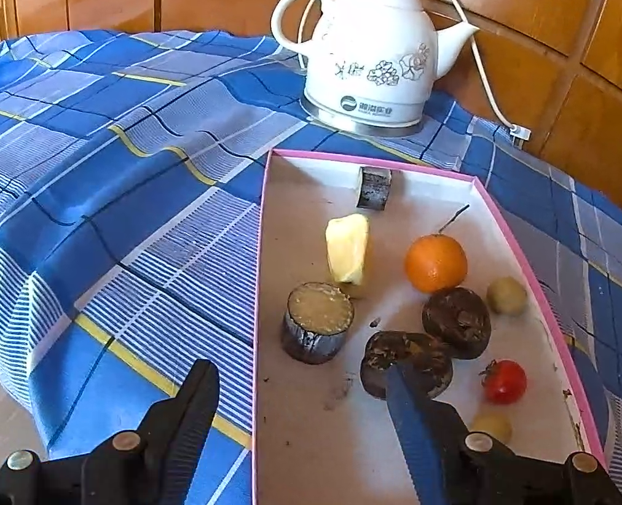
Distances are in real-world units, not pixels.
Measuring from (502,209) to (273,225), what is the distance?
23.2 cm

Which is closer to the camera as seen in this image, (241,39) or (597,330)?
(597,330)

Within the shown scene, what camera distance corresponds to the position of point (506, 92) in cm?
47.3

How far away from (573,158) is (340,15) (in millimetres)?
411

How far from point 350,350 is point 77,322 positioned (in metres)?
0.16

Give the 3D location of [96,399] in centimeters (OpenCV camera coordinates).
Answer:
(-11.3, 7.7, 16.6)

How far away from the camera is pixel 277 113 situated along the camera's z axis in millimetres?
407

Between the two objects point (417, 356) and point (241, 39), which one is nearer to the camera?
point (417, 356)

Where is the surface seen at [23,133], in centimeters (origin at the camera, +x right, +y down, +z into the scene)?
(-33.9, -14.7, 33.6)

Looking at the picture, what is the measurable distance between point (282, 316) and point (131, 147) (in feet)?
0.74

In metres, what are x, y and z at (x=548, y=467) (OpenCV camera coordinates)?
(0.055, 0.048, 0.064)

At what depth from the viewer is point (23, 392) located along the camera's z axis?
17.0cm

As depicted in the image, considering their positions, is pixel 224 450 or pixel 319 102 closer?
pixel 224 450

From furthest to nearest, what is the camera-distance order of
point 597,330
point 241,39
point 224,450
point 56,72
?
point 241,39, point 56,72, point 597,330, point 224,450

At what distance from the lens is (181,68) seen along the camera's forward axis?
1.625ft

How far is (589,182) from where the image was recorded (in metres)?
0.48

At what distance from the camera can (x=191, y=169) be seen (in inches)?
11.84

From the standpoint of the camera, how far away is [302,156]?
0.29m

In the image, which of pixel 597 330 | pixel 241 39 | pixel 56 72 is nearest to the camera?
pixel 597 330

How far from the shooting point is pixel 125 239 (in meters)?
0.23

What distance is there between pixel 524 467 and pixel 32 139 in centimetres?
47.7

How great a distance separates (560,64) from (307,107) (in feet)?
1.24

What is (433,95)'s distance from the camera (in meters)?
0.52
